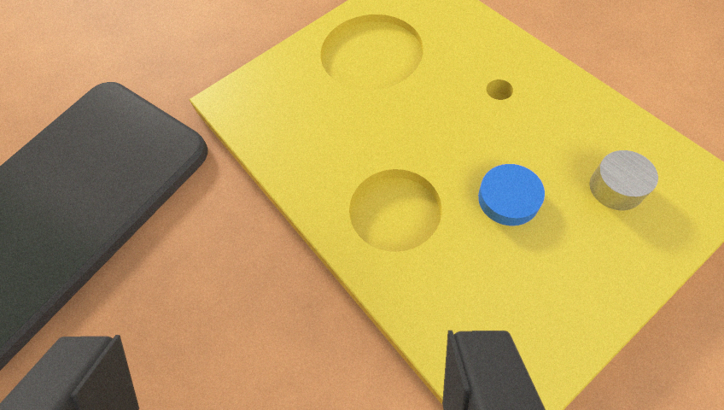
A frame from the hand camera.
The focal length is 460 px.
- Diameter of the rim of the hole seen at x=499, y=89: 12 mm
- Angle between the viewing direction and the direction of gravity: 28 degrees
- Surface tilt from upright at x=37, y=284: 90 degrees
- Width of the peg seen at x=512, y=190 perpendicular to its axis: 24 mm
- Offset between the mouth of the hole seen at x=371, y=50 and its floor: 5 mm
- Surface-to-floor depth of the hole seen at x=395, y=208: 7 mm
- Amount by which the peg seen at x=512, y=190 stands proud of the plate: 7 mm
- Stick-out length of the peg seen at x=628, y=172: 11 mm
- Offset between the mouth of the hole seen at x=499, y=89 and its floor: 9 mm
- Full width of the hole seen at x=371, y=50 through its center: 50 mm
